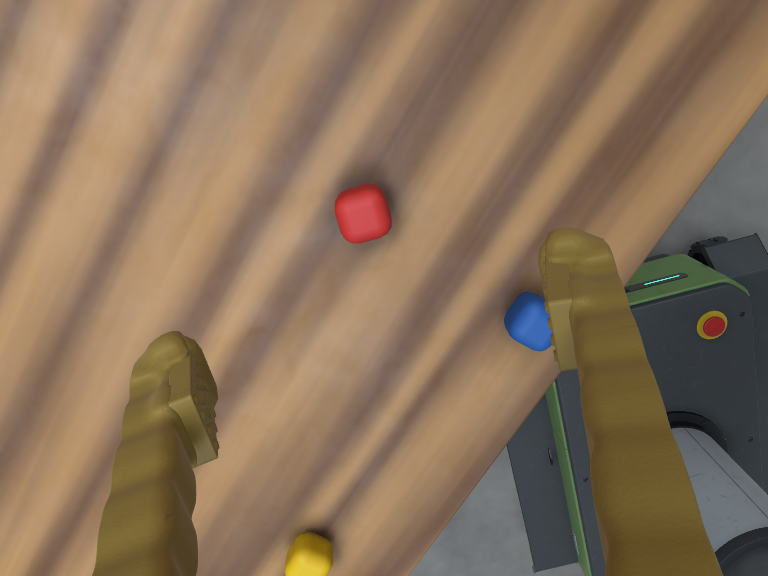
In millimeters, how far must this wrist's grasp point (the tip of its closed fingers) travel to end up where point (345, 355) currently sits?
168

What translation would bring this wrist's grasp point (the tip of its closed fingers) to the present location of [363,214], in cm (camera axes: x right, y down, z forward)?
(-0.6, -4.4, 11.1)

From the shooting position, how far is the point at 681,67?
11.51 inches

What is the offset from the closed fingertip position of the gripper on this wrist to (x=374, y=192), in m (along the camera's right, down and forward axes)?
(-0.001, -0.054, 0.111)

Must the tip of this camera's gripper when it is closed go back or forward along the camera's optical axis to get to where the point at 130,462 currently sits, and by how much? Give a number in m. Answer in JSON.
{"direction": "back", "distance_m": 0.056}

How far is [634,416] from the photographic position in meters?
0.091

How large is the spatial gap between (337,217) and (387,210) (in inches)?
0.96

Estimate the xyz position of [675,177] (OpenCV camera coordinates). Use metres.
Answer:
(0.151, -0.057, 0.311)

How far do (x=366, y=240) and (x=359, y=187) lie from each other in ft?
0.086

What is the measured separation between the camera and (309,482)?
0.366m

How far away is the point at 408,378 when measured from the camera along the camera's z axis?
0.345 m

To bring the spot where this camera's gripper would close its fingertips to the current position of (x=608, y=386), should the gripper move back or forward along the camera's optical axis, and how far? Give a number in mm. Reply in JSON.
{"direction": "back", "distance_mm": 74}

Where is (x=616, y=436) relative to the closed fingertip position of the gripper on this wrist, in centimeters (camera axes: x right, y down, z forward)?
(3.7, 1.3, -8.5)

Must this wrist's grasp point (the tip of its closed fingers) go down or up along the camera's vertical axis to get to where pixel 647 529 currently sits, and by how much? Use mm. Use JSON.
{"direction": "down", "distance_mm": 20}

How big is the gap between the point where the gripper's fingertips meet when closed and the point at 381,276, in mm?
150

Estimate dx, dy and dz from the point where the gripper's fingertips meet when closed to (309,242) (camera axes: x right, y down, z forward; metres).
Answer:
(-0.036, -0.033, 0.141)

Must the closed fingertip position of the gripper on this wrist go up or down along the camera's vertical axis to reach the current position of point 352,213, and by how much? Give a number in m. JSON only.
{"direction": "up", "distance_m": 0.044}

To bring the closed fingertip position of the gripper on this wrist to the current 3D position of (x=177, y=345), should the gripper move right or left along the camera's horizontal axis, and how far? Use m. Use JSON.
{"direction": "left", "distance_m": 0.052}

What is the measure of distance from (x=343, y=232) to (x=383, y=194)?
27mm

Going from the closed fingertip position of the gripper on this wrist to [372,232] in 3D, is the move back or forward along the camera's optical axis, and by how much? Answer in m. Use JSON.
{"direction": "forward", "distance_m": 0.115}
